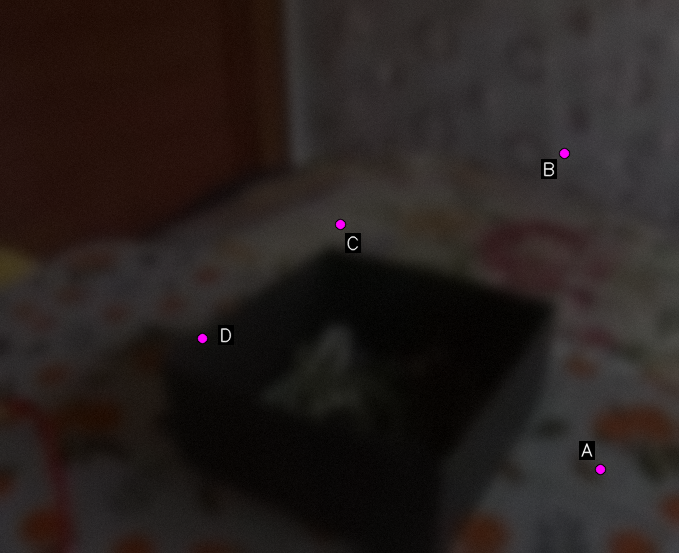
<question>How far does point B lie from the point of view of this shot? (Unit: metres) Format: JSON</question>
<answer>{"answer_m": 2.033}</answer>
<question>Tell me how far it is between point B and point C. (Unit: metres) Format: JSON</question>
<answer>{"answer_m": 1.153}</answer>
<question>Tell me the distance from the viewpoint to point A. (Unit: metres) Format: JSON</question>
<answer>{"answer_m": 0.266}</answer>
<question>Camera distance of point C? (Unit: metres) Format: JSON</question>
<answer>{"answer_m": 1.205}</answer>
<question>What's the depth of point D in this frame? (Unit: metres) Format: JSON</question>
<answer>{"answer_m": 0.274}</answer>
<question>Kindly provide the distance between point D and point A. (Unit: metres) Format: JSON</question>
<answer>{"answer_m": 0.187}</answer>
